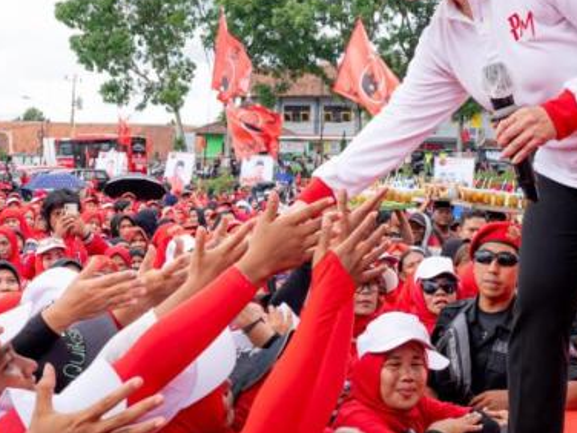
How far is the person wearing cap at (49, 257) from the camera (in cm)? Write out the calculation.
Edge pixels: (34, 267), (65, 244)
Real size ≈ 28.8 cm
Size in pixels = √((65 - 34)² + (267 - 244)²) = 39 px
Focal length ≈ 830 px
Distance = focal length · real size / size in pixels = 830 · 28.8 / 39 = 612.9 cm
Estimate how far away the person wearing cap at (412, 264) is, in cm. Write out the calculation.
Edge pixels: (419, 246), (401, 282)
Real size ≈ 28.9 cm
Size in pixels = √((419 - 401)² + (282 - 246)²) = 40 px
Distance = focal length · real size / size in pixels = 830 · 28.9 / 40 = 599.7 cm
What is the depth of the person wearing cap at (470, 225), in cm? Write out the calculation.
Edge pixels: (483, 210), (458, 236)
Real size ≈ 31.8 cm
Size in pixels = √((483 - 458)² + (236 - 210)²) = 36 px
Distance = focal length · real size / size in pixels = 830 · 31.8 / 36 = 733.2 cm
